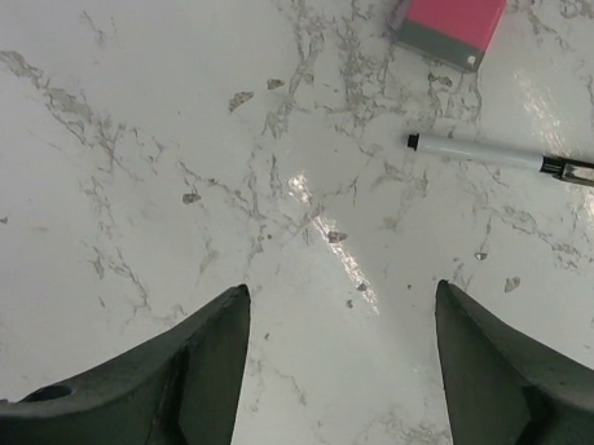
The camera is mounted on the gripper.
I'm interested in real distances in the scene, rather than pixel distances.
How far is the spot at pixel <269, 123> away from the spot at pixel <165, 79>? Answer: Approx. 61 mm.
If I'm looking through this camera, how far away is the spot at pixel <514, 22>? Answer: Approx. 251 mm.
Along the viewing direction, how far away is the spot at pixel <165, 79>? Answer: Approx. 283 mm.
